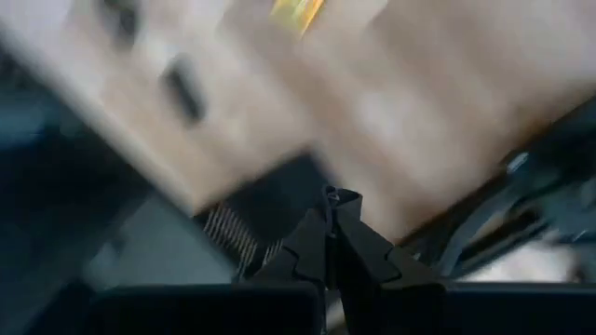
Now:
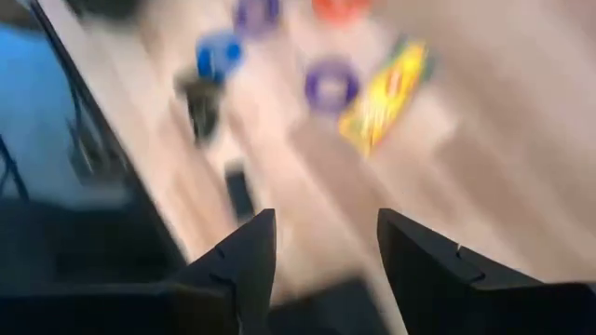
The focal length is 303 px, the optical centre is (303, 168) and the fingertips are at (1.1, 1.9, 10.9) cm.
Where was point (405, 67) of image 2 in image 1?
out of view
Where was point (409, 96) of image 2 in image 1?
out of view
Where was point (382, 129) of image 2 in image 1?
[312, 11]
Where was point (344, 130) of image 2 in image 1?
[273, 13]
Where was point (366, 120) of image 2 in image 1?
[296, 5]
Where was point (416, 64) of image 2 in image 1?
out of view
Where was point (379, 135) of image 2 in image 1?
[311, 17]
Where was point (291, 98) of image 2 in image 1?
out of view
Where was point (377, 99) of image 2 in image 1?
out of view
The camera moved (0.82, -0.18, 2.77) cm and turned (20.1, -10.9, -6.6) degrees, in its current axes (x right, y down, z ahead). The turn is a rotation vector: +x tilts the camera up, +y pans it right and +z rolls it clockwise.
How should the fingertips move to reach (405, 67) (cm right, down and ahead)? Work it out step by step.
In image 1: out of view, so can't triangulate
Depth ~ 26.0 cm
Right of the camera = (x - centre x) * depth / focal length = (405 - 303) * 26.0 / 303 = 8.8 cm
Down from the camera = (y - centre y) * depth / focal length = (67 - 168) * 26.0 / 303 = -8.7 cm
From the fingertips = (right, down, depth) - fingertips = (8.8, -8.7, 26.0) - (1.1, 1.9, 10.9) = (7.7, -10.6, 15.1) cm
Between the fingers? no
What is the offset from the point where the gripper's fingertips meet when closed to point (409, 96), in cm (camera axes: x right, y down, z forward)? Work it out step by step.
In image 1: out of view, so can't triangulate
Depth ~ 26.7 cm
Right of the camera = (x - centre x) * depth / focal length = (409 - 303) * 26.7 / 303 = 9.3 cm
Down from the camera = (y - centre y) * depth / focal length = (96 - 168) * 26.7 / 303 = -6.3 cm
From the fingertips = (right, down, depth) - fingertips = (9.3, -6.3, 26.7) - (1.1, 1.9, 10.9) = (8.2, -8.2, 15.8) cm
Between the fingers? no
